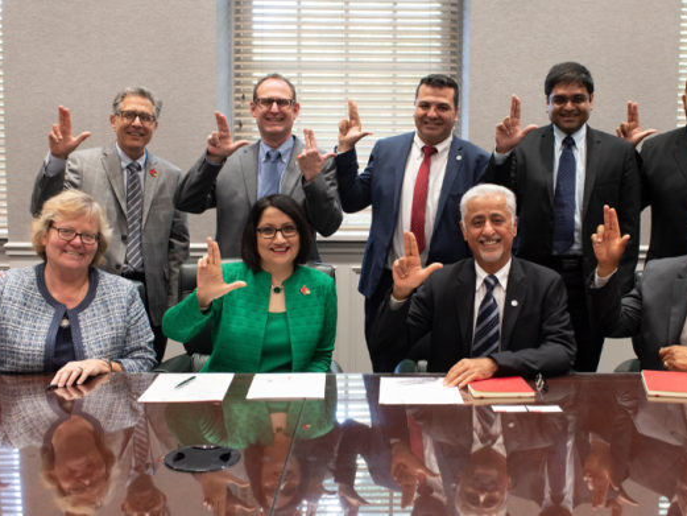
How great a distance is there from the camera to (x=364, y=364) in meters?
4.42

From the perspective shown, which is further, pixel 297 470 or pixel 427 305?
pixel 427 305

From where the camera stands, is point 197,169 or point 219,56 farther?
point 219,56

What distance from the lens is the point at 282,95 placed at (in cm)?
305

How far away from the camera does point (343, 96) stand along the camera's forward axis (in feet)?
14.8

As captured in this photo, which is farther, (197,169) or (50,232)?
(197,169)

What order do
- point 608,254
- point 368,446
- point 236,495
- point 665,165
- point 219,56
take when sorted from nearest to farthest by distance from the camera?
point 236,495, point 368,446, point 608,254, point 665,165, point 219,56

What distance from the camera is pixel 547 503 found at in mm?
1250

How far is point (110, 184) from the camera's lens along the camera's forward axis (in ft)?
10.3

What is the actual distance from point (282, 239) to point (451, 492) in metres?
1.31

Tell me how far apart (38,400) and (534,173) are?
6.66ft

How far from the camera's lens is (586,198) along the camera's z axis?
2815 mm

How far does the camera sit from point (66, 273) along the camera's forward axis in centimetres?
231

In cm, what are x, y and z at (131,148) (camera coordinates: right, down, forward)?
(-95, -49, 312)

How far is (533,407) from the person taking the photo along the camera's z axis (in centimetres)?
178

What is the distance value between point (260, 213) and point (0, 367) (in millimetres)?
972

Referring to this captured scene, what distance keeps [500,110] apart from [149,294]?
2330mm

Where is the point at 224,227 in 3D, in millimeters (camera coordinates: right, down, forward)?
(-531, -136, 3111)

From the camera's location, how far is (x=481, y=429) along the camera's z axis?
1.62m

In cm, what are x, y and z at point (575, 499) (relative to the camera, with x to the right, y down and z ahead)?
(43, 45, 127)

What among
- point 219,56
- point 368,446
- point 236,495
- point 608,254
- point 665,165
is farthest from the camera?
point 219,56

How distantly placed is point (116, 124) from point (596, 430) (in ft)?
8.00

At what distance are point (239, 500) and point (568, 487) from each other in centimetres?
63
